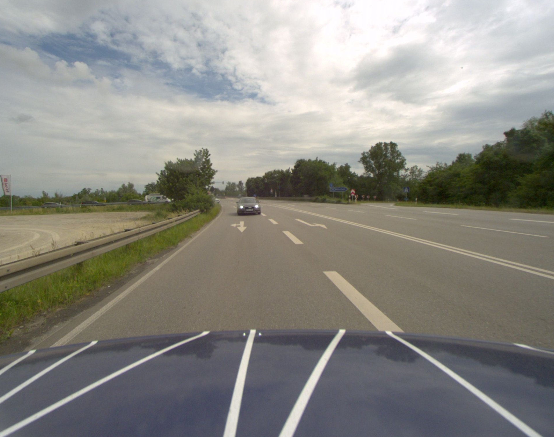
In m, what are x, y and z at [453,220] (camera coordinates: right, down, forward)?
(8.75, 0.03, 14.17)

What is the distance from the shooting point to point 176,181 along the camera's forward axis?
3566 centimetres

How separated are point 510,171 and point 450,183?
29.5 ft

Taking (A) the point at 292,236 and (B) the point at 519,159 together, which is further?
(B) the point at 519,159

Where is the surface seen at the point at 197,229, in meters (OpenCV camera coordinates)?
(-3.83, 0.50, 12.23)

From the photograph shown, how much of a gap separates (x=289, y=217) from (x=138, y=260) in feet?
41.2

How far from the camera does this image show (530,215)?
627 inches

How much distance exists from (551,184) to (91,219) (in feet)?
171

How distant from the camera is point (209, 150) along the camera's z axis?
39.2m

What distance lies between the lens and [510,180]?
31.5 metres

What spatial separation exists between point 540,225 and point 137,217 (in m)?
41.0

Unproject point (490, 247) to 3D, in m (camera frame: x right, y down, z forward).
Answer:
(5.71, 0.74, 7.80)

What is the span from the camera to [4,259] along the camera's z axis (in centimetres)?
1364

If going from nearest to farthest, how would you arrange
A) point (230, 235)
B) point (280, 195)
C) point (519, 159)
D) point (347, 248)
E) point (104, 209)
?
point (347, 248) → point (230, 235) → point (519, 159) → point (104, 209) → point (280, 195)

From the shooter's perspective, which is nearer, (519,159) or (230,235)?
(230,235)

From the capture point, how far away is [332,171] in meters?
48.2

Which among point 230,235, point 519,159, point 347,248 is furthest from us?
point 519,159

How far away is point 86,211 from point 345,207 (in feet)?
174

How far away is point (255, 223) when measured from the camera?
15.2m

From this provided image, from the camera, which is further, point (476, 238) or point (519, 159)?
point (519, 159)

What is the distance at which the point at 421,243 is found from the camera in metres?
8.56

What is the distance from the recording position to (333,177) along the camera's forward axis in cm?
4799

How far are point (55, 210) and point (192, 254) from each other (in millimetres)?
62435
